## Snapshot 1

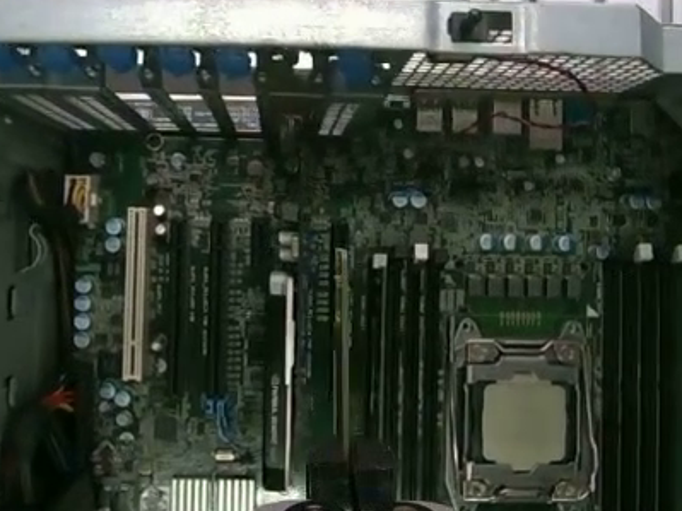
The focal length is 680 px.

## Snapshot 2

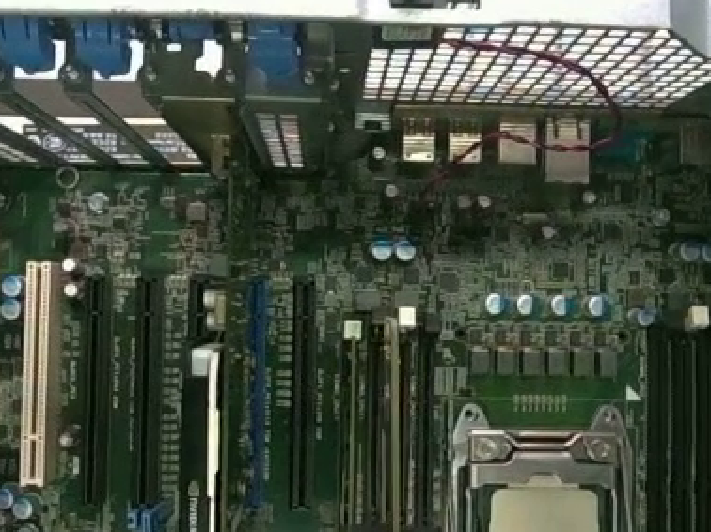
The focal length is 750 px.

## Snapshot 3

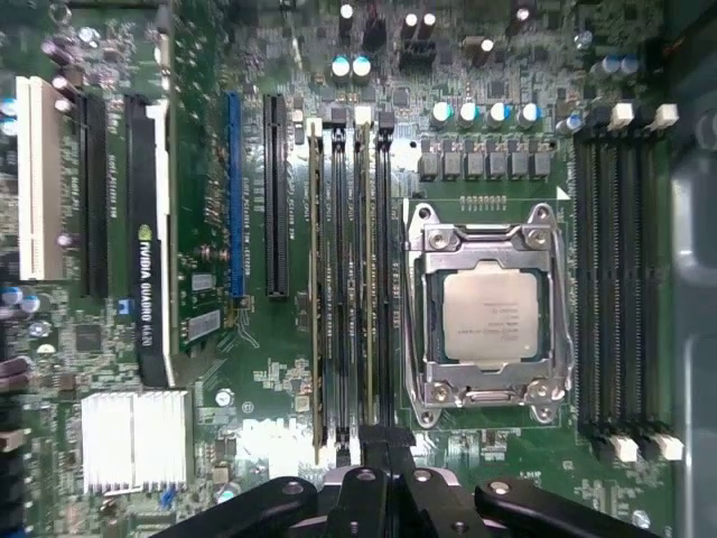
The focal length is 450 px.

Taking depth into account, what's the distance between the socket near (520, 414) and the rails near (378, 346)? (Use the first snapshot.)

Roughly 80 millimeters.

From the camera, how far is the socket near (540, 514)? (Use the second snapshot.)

292 millimeters or so.

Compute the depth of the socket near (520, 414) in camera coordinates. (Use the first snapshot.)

The depth is 355 millimeters.

